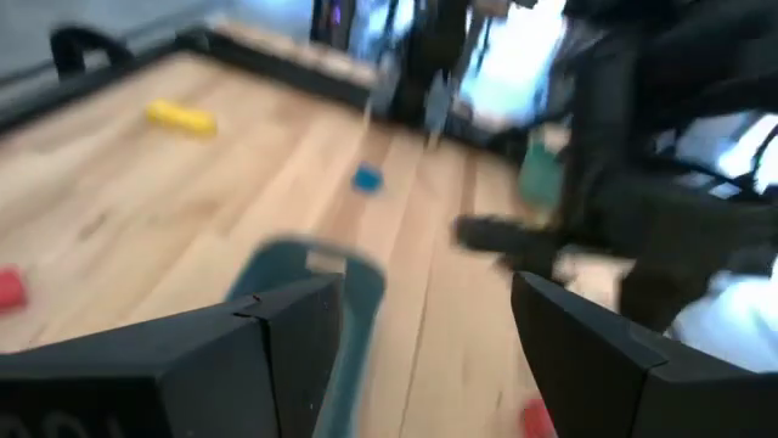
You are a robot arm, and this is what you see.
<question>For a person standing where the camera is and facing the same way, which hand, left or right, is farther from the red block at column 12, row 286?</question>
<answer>right</answer>
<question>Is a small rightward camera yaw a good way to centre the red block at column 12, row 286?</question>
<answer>no</answer>
